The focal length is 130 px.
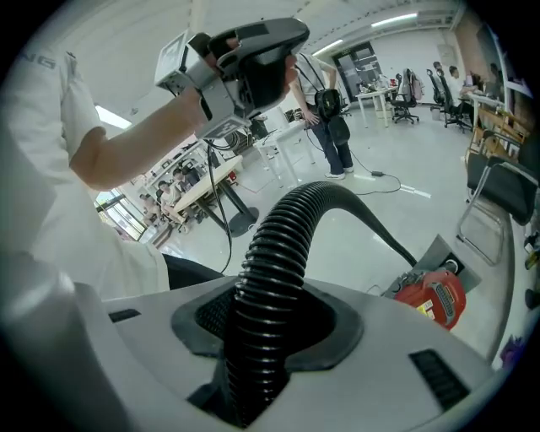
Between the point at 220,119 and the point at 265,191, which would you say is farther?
the point at 265,191

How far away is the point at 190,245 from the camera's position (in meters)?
2.136

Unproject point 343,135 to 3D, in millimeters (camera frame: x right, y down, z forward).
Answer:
(789, -781, 1069)

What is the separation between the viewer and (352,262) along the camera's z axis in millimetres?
749

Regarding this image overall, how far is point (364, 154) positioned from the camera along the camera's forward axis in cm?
153.7

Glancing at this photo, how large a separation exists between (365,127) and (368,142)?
3.337 ft

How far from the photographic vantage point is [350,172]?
141.8 cm

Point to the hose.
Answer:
[272, 278]

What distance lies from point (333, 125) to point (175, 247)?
3512mm

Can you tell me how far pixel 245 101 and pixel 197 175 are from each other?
3.106m

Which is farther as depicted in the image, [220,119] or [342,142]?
[342,142]

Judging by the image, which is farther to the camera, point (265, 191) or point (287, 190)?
point (265, 191)

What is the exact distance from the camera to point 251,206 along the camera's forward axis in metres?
2.011

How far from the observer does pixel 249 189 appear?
100.96 inches

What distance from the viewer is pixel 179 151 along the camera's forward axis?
2.930 meters

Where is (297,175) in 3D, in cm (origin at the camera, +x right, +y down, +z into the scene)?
(51.1, -60.9, 202.5)

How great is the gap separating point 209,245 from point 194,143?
2.933m

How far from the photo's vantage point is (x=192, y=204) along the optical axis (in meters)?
2.675
